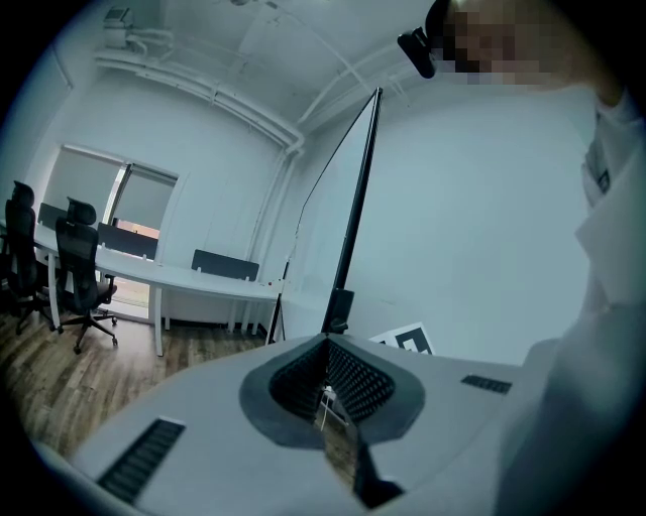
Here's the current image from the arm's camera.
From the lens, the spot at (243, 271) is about one hundred eighty-three centimetres away.
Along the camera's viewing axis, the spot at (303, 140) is one hundred seventy-five centimetres out.
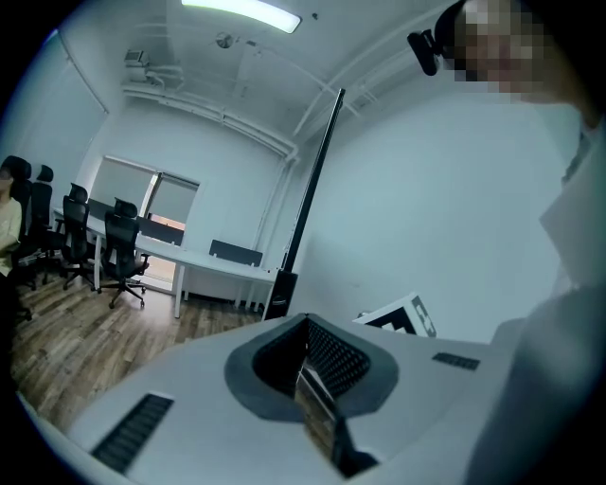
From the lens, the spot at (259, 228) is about two hundred thirty-one centimetres away.
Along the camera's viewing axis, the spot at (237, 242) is two hundred eighteen centimetres out.
